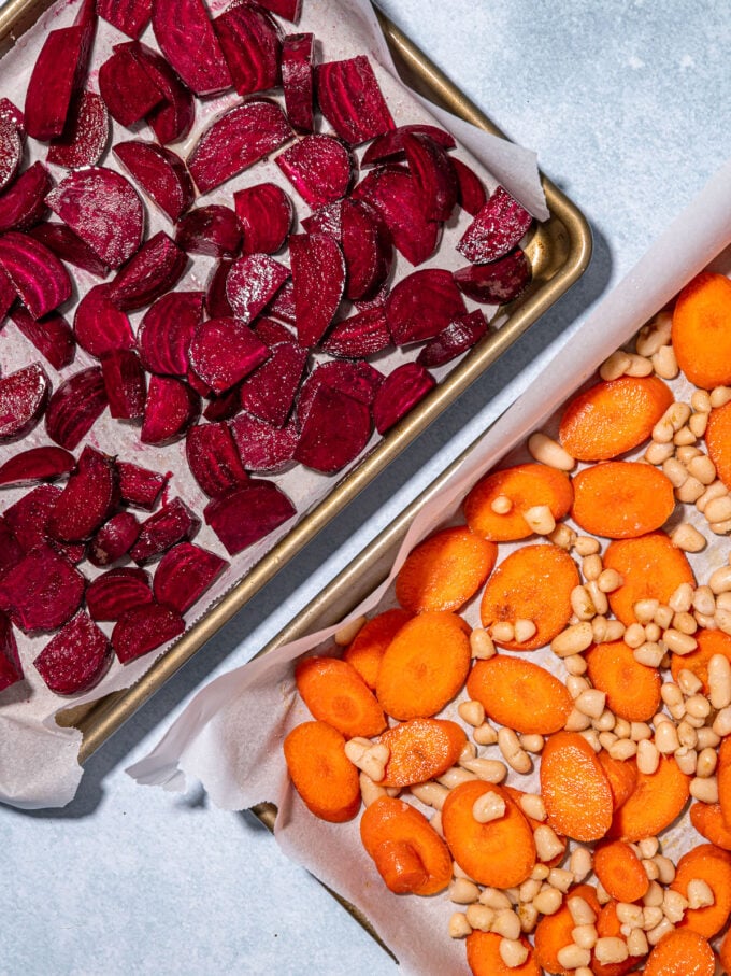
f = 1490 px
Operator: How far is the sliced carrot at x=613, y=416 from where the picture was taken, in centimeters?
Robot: Looks like 61cm.
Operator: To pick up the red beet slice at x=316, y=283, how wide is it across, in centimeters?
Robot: That'd be about 2cm.
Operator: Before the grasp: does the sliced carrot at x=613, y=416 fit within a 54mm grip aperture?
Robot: yep
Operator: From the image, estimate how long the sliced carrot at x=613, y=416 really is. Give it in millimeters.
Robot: Maybe 49mm.
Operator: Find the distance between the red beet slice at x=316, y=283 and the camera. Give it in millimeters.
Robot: The depth is 619mm.
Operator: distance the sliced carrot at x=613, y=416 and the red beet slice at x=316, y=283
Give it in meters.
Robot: I'd say 0.13m.
